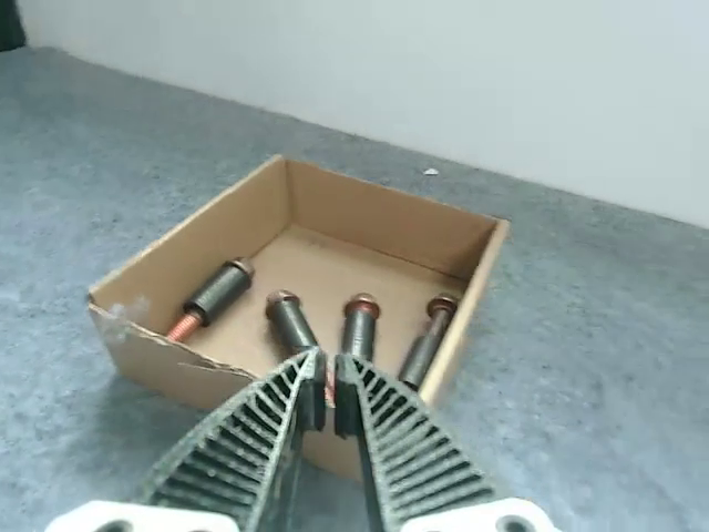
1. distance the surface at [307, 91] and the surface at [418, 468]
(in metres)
0.443 metres
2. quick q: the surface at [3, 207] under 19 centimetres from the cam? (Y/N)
N
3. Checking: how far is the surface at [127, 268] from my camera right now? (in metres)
0.228 metres
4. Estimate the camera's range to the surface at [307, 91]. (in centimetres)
47.5 centimetres
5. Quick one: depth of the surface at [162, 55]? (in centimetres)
53.3 centimetres
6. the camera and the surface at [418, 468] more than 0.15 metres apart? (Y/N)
N
